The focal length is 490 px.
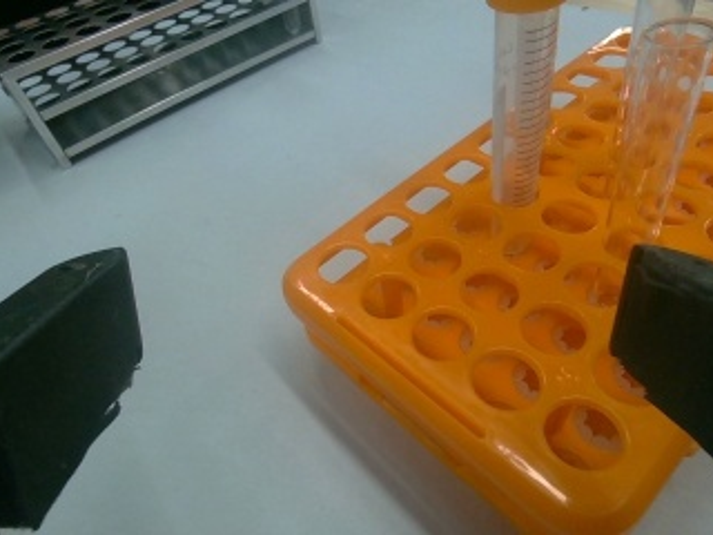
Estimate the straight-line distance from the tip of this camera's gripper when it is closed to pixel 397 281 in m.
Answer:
0.051

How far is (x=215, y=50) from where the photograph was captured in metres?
0.383

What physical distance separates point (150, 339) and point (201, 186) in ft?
0.386

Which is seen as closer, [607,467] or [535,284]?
[607,467]

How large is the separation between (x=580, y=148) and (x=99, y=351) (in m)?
0.193

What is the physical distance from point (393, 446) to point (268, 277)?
10.6cm

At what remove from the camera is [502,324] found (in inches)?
5.73

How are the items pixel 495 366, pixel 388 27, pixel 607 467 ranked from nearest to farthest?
pixel 607 467, pixel 495 366, pixel 388 27

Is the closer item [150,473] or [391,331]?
[391,331]

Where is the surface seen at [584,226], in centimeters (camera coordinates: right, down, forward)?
(8.1, -1.5, 17.4)

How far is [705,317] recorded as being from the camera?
7.1cm

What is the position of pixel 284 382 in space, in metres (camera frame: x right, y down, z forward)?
(-0.030, 0.047, 0.199)

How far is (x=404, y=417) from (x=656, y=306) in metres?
0.101

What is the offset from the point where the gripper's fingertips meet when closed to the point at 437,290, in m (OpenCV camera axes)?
(0.021, 0.001, 0.044)

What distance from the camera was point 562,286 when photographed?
15.2 centimetres

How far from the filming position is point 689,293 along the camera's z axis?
73 mm

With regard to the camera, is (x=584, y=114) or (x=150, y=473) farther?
(x=584, y=114)

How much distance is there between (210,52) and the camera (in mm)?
382

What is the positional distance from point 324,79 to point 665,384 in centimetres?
35.5

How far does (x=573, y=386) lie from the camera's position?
129mm

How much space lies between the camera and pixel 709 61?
0.384ft

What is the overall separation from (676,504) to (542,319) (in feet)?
0.237

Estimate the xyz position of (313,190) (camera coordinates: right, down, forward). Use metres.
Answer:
(-0.026, -0.045, 0.285)

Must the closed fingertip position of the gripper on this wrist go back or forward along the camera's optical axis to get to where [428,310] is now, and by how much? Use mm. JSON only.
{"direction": "forward", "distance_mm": 40}

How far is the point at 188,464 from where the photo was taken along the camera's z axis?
0.586ft

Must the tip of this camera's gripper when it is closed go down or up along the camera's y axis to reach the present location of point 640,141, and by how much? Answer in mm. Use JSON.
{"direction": "up", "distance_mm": 41}

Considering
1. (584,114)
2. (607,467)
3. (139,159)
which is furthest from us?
(139,159)
